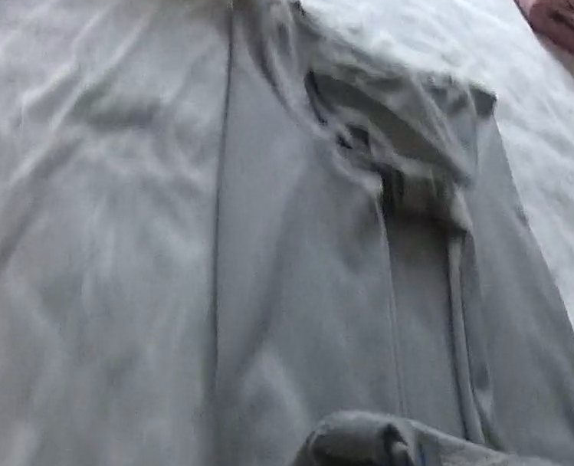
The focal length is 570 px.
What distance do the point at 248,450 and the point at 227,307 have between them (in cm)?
7.0

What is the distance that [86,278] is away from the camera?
0.26 meters

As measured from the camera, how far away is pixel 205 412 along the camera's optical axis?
9.47 inches

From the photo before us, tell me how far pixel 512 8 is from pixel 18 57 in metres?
0.90

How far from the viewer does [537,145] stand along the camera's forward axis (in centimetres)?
58.4

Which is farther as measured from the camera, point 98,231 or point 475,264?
point 475,264

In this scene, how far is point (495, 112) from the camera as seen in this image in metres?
0.59

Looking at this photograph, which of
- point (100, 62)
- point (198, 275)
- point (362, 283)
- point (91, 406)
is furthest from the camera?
point (100, 62)

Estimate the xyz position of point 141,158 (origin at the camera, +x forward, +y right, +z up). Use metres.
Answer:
(0.328, -0.086, 0.045)

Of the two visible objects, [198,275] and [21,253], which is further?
[198,275]

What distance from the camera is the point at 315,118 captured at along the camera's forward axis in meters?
0.41

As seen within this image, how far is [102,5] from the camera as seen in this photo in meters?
0.41

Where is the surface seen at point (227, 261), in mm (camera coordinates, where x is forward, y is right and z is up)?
(290, -30, -14)

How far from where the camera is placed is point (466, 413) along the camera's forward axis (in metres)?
0.29

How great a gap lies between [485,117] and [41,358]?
46.7cm

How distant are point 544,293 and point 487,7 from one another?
668mm

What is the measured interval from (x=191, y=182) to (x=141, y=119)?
0.06m

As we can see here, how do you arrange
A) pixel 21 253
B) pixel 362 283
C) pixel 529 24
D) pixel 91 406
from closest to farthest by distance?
pixel 91 406 < pixel 21 253 < pixel 362 283 < pixel 529 24

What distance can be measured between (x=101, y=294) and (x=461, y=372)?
198 millimetres

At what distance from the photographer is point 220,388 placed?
0.800ft

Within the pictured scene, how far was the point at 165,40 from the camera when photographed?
415 millimetres

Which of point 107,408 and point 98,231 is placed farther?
point 98,231

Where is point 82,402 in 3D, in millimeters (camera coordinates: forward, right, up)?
(221, -88, -67)
